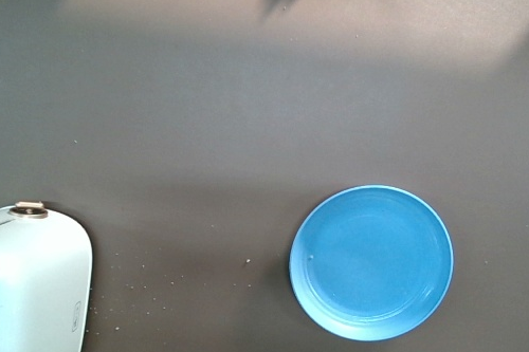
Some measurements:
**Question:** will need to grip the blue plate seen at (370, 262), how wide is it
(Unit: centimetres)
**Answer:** 19.9 centimetres

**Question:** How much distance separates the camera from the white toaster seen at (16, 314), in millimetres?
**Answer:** 374 millimetres

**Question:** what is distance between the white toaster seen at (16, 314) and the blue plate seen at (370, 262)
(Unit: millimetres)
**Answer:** 390 millimetres

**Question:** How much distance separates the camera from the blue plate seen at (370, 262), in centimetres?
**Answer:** 51.7 centimetres

